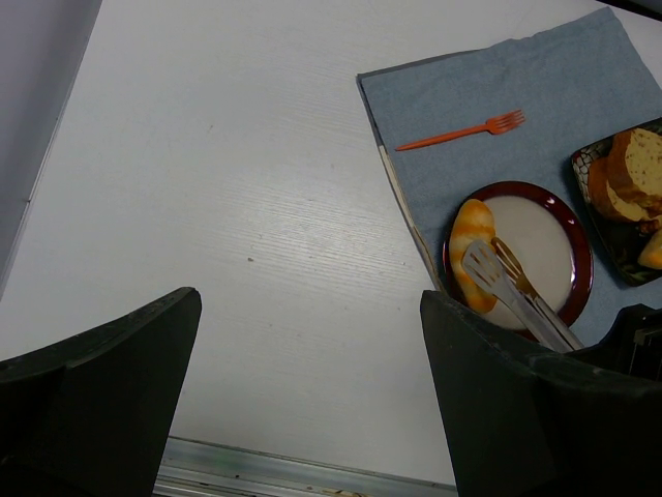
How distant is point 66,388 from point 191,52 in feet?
1.74

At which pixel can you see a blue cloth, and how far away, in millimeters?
(538,74), 562 millimeters

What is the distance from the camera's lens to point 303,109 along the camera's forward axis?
517 millimetres

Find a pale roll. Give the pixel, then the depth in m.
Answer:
(475, 223), 0.481 m

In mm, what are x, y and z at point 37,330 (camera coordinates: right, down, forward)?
(-315, 86, 443)

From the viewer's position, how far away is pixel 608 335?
302mm

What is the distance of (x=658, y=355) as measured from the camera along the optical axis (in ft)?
0.87

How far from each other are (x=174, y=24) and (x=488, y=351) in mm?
570

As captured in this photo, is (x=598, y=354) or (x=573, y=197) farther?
(x=573, y=197)

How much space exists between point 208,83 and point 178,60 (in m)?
0.05

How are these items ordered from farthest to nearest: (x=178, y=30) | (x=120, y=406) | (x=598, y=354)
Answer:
(x=178, y=30)
(x=598, y=354)
(x=120, y=406)

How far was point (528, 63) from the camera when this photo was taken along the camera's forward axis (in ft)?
1.84

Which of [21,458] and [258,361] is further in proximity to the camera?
[258,361]

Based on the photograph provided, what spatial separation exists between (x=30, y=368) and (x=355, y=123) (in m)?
0.49

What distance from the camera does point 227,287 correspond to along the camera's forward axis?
47.4 cm

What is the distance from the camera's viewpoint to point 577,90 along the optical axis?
1.858ft

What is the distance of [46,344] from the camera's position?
44.3cm

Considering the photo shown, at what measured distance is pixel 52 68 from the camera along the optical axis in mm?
482

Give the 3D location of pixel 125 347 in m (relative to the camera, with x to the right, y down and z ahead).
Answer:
(-0.047, 0.023, 0.096)

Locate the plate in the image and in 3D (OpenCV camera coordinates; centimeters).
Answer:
(574, 249), at (32.8, -0.4, 52.5)
